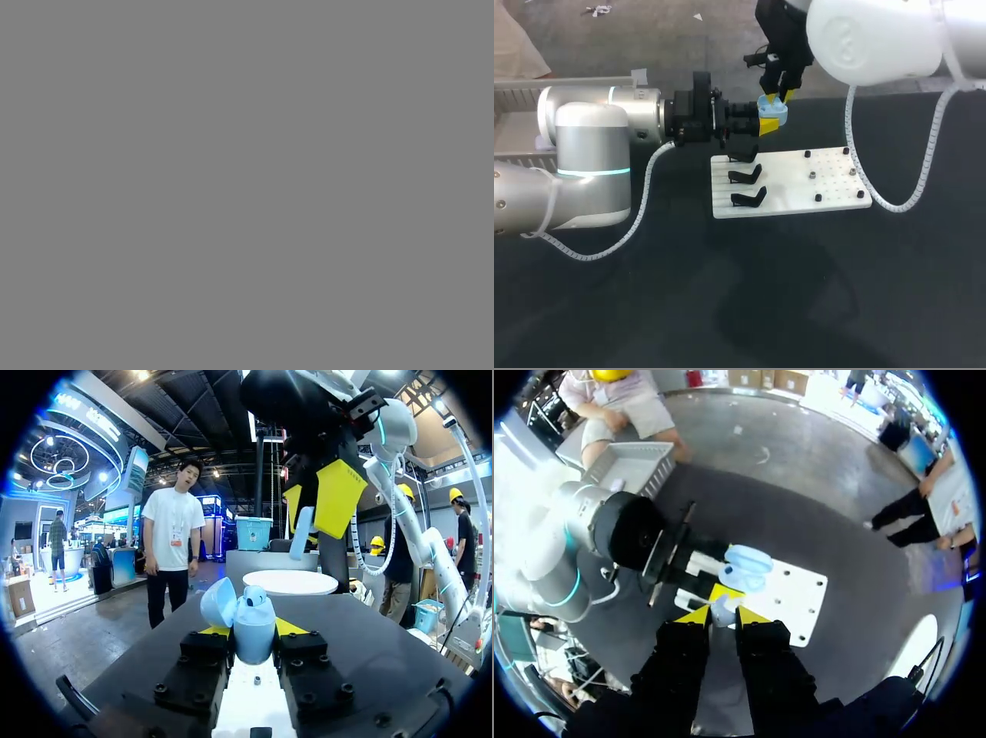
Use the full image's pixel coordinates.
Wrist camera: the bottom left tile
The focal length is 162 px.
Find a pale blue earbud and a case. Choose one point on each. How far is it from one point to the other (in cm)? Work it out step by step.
Pale blue earbud: pixel (302, 533), depth ≈ 8.2 cm
Case: pixel (254, 623), depth ≈ 8.5 cm
Offset across the image ≈ 5.5 cm
Depth offset = 8.5 − 8.2 = 0.3 cm
Straight-line distance = √(offset across the image² + depth offset²) = √(5.5² + 0.3²) = 5.5 cm
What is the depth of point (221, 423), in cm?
277.5
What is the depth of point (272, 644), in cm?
9.2
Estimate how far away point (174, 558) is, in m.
1.06
